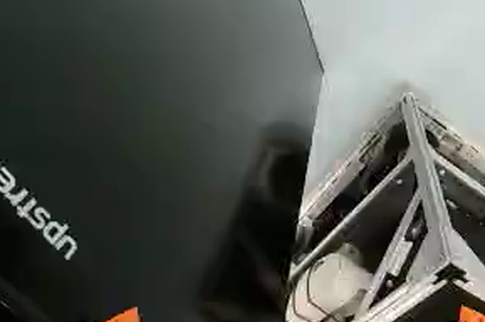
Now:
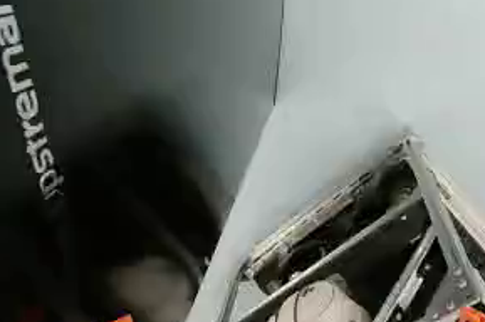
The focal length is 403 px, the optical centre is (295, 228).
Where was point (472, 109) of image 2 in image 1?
[473, 49]
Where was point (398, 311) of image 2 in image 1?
[388, 277]
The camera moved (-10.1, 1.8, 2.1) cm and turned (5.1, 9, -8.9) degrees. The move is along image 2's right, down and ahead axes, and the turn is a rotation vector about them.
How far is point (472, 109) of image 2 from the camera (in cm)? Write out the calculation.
Match in image 1: (473, 49)
Lens distortion: small
With the camera's turn undone = (473, 49) rotated by (-5.1, -9, 8.9) degrees = (418, 121)
Disparity in x = 418 - 472 = -54 px
Pixels from centre = 418 - 295 = 123 px
Depth = (focal length * move right - pixels from centre * move ahead) / disparity = (403 * (-10.1) - 123 * 2.1) / (-54) = (-4070.3 - 258.3) / (-54) = -4328.6 / (-54) = 80.2 cm
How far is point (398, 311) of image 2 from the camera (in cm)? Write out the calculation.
Match in image 1: (388, 277)
Lens distortion: small
With the camera's turn undone = (388, 277) rotated by (-5.1, -9, 8.9) degrees = (313, 321)
Disparity in x = 313 - 398 = -85 px
Pixels from centre = 313 - 295 = 18 px
Depth = (focal length * move right - pixels from centre * move ahead) / disparity = (403 * (-10.1) - 18 * 2.1) / (-85) = (-4070.3 - 37.8) / (-85) = -4108.1 / (-85) = 48.3 cm
